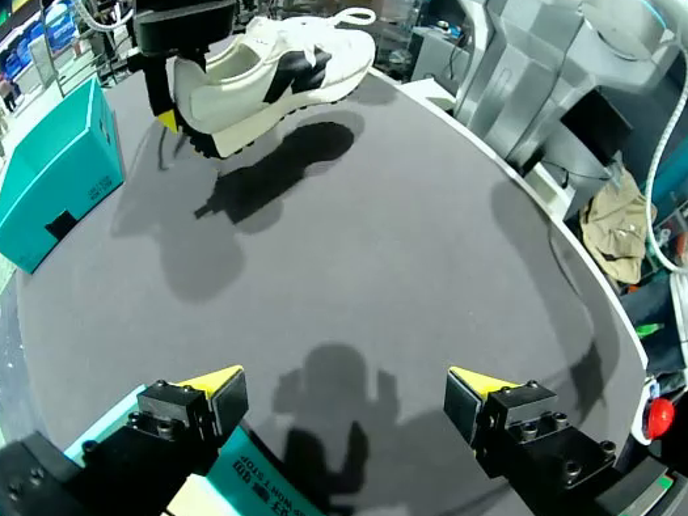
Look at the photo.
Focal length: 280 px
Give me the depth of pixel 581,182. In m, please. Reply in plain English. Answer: Pixel 581,182 sits 0.798 m from the camera.
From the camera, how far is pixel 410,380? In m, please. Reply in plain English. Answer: Along the camera's viewing axis, pixel 410,380 is 0.293 m out.
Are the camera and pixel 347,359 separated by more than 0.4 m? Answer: no
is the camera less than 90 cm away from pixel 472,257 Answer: yes
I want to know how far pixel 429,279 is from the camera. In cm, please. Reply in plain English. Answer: Pixel 429,279 has a depth from the camera of 35.2 cm.
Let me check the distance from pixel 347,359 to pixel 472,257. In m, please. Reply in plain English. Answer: The vector from pixel 347,359 to pixel 472,257 has a length of 0.230 m.
